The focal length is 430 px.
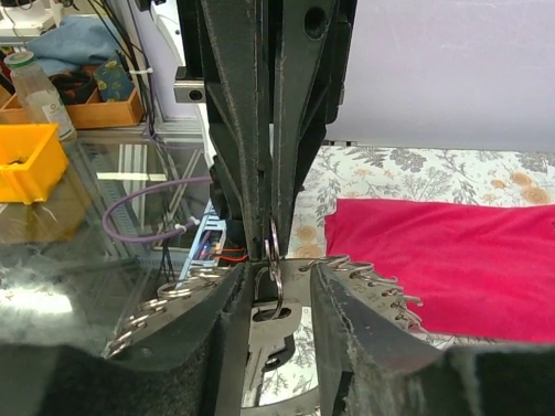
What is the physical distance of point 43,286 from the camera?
0.577 m

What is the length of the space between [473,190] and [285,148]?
58.2 centimetres

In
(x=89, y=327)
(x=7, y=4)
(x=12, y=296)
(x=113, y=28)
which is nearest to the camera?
(x=89, y=327)

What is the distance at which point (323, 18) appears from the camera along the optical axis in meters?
0.146

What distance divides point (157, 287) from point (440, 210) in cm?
40.2

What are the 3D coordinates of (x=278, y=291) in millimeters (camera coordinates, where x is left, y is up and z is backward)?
(0, -30, -152)

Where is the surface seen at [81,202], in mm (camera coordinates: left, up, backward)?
(317, 9, -699)

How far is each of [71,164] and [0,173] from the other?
0.437 feet

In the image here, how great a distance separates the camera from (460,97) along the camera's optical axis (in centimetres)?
73.5

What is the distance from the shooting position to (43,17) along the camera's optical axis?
1202mm

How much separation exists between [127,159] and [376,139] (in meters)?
0.460

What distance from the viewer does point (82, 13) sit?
1.207 metres

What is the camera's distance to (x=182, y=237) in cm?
62.4

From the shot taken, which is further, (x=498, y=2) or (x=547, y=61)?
(x=547, y=61)

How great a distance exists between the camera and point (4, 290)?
57.7 cm

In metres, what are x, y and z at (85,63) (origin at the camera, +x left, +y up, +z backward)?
(0.407, 0.307, -0.922)

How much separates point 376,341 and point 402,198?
1.953 feet

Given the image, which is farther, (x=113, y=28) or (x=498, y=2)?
(x=113, y=28)

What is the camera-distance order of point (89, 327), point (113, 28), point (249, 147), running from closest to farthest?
1. point (249, 147)
2. point (89, 327)
3. point (113, 28)

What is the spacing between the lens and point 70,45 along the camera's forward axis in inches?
36.82

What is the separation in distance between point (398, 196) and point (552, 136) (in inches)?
13.27

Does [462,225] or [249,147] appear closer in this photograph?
[249,147]

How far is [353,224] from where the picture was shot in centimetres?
58.3
